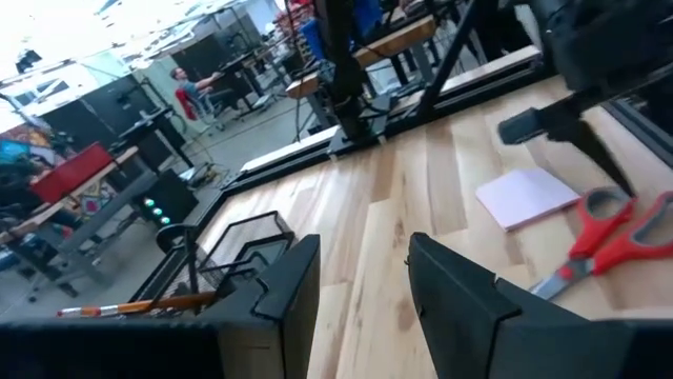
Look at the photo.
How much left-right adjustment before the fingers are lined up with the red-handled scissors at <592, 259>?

Right by 202 mm

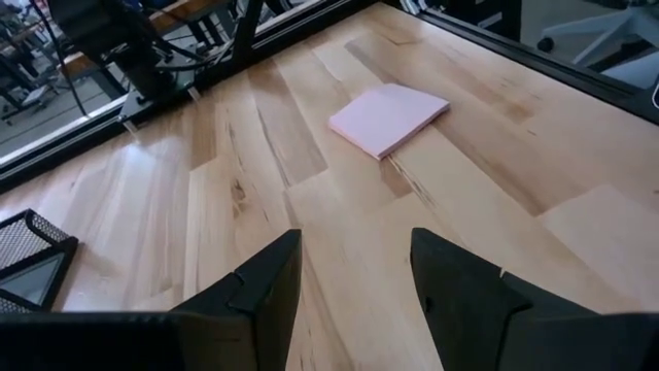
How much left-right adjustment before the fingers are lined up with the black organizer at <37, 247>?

Left by 300 mm

